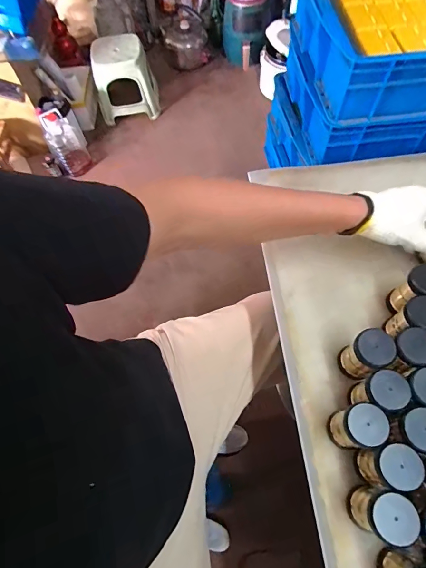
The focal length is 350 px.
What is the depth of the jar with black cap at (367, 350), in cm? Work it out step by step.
Endpoints: (339, 366), (393, 339)
Real size ~ 7.7 cm
Size in pixels = sqrt((393 - 339)**2 + (366 - 339)**2) = 60 px
Distance from the camera = focal length * real size / size in pixels = 350 * 7.7 / 60 = 44.9 cm
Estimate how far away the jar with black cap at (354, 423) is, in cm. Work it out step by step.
Endpoints: (327, 426), (390, 426)
Real size ~ 7.2 cm
Size in pixels = 390 - 327 = 63 px
Distance from the camera = focal length * real size / size in pixels = 350 * 7.2 / 63 = 40.0 cm
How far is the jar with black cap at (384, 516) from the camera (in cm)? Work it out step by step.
Endpoints: (349, 494), (419, 536)
Real size ~ 8.6 cm
Size in pixels = sqrt((419 - 349)**2 + (536 - 494)**2) = 82 px
Distance from the camera = focal length * real size / size in pixels = 350 * 8.6 / 82 = 36.7 cm
